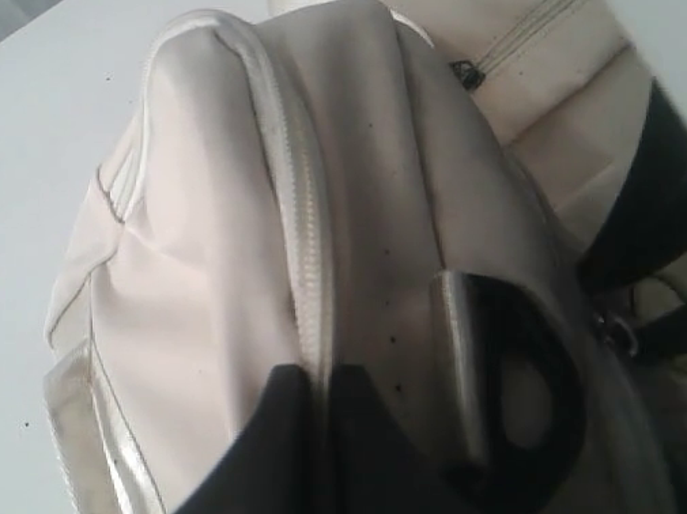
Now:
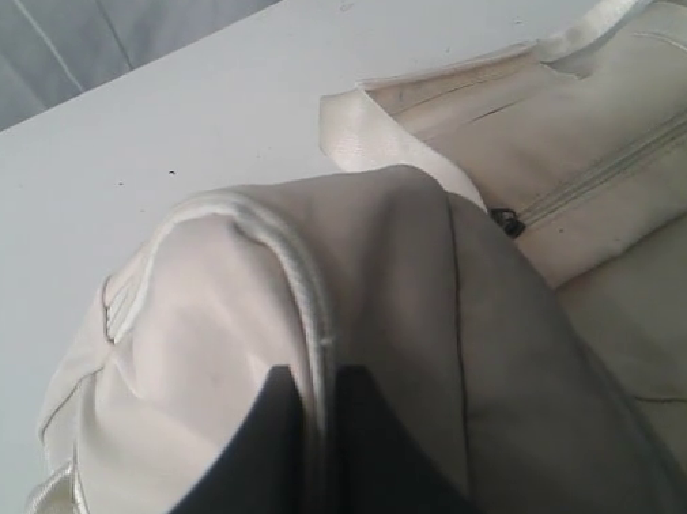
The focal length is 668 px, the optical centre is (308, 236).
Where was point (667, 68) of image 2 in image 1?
out of view
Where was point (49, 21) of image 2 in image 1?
out of view
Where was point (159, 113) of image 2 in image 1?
[139, 4]
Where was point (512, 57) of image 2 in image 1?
out of view
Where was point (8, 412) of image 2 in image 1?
[23, 300]
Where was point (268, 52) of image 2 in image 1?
out of view
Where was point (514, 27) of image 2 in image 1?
out of view
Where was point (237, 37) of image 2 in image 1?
out of view
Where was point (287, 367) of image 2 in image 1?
moved
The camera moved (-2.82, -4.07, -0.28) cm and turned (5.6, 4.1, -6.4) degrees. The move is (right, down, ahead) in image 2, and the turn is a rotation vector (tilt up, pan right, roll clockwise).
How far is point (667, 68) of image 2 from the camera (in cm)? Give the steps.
In image 1: out of view, so can't triangulate
Estimated depth ≈ 32.7 cm
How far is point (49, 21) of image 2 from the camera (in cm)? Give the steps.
In image 1: out of view, so can't triangulate
Estimated depth ≈ 52.2 cm
